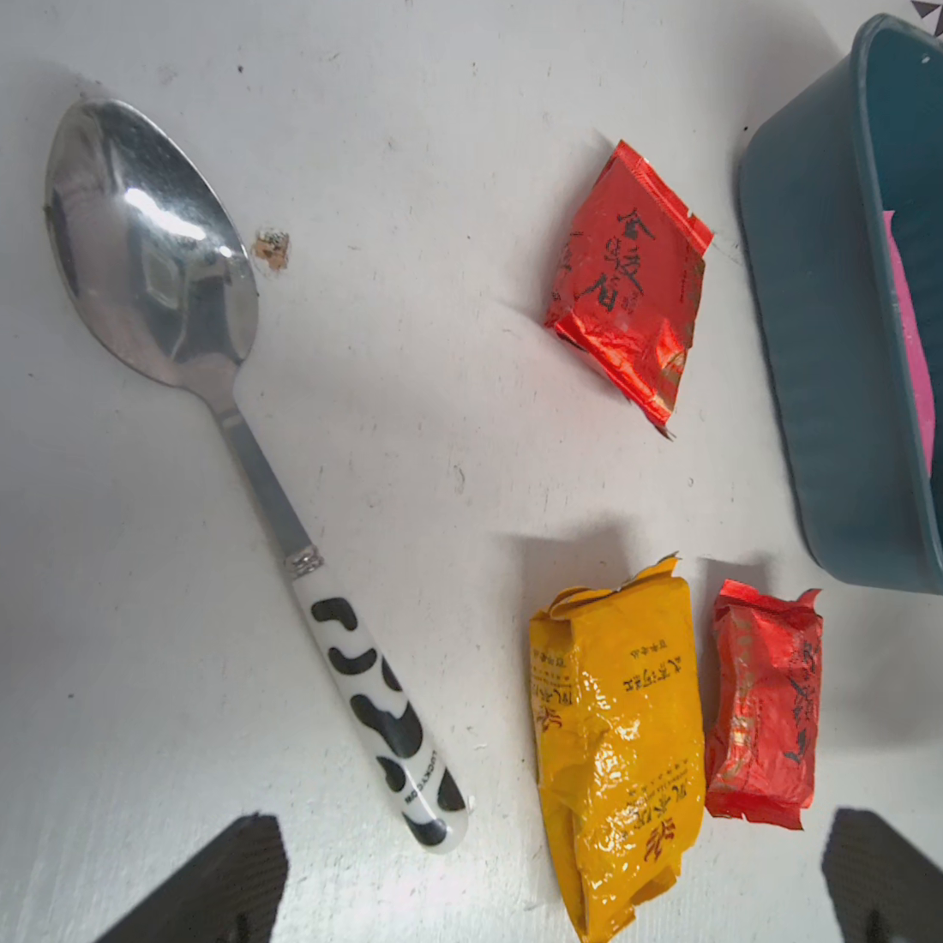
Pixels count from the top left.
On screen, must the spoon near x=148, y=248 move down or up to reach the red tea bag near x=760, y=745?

down

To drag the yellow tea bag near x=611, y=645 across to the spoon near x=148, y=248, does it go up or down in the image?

up

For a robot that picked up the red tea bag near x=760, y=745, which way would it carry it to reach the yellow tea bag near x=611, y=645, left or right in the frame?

left

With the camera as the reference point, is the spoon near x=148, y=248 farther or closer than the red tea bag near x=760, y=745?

closer

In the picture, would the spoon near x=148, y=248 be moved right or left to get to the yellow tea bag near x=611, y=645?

right

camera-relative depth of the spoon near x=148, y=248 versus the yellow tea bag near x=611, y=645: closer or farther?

closer

